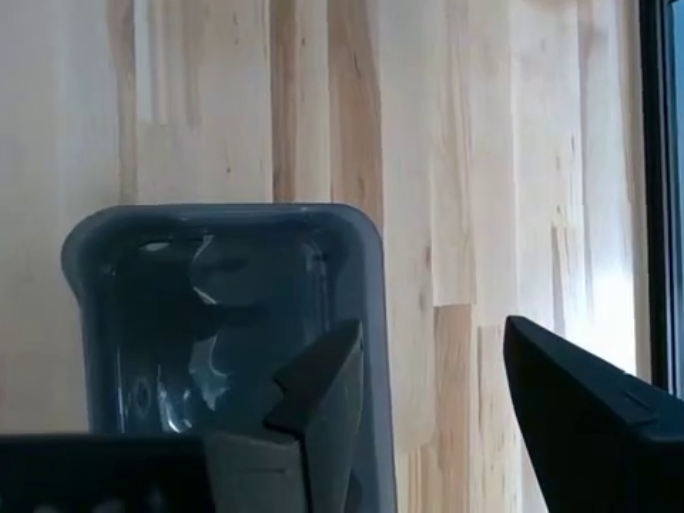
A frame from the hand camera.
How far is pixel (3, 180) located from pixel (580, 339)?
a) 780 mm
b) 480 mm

b

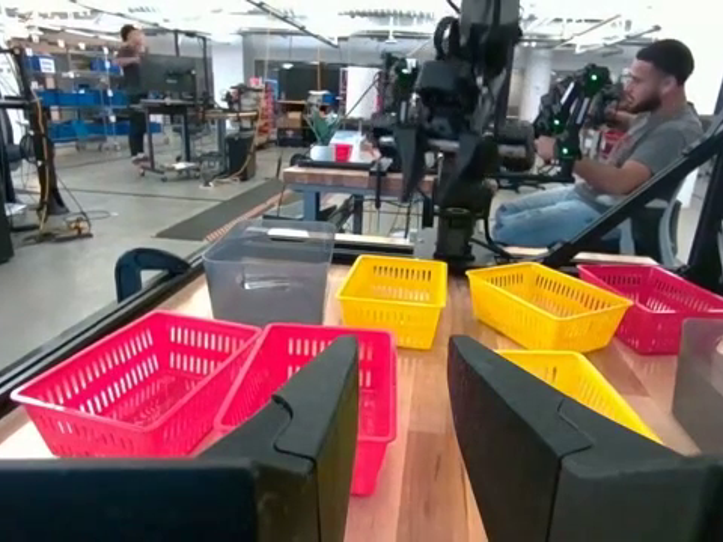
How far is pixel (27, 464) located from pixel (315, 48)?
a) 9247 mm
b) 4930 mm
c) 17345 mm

b

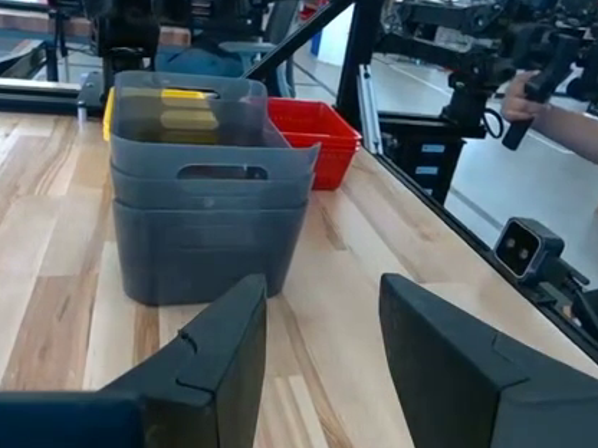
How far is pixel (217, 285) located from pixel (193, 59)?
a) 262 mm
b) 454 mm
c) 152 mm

b

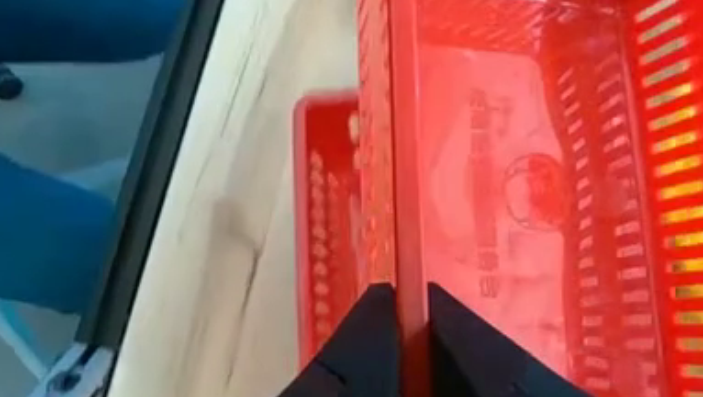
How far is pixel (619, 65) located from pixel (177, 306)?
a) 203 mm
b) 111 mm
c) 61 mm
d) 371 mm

a

